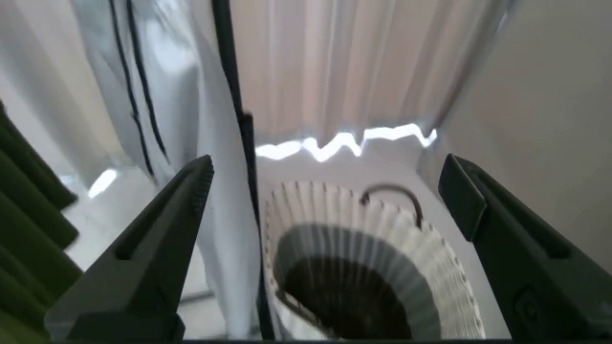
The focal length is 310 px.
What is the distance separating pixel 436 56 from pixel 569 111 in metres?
0.60

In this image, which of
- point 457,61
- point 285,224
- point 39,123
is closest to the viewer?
point 285,224

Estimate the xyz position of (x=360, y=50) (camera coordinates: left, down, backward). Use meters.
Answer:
(-0.229, -0.483, -1.235)

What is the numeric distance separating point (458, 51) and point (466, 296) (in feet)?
3.60

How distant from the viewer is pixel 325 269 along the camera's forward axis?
977 mm

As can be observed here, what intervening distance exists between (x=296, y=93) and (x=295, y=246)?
2.270ft

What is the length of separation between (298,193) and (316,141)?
2.448 ft

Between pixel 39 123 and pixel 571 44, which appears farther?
pixel 39 123

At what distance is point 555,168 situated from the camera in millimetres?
941

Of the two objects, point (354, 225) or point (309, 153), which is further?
point (309, 153)

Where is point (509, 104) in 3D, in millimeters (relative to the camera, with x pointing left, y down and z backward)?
(-714, -231, -1065)

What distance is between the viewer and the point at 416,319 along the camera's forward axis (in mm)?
795

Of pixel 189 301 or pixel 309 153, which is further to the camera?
pixel 309 153

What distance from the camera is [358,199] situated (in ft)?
2.53

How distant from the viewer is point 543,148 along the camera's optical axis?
96.8 cm

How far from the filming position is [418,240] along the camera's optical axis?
730 mm

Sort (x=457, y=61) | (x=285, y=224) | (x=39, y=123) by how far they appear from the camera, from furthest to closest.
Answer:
(x=457, y=61)
(x=39, y=123)
(x=285, y=224)

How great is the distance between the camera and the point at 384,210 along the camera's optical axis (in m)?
0.76

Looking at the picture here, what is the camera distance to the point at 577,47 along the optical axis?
0.83 metres

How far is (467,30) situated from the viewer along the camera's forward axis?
4.098ft

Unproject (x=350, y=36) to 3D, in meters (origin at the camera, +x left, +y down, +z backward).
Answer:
(-0.180, -0.515, -1.185)

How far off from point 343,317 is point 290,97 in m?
0.87

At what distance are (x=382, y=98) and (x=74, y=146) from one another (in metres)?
1.29
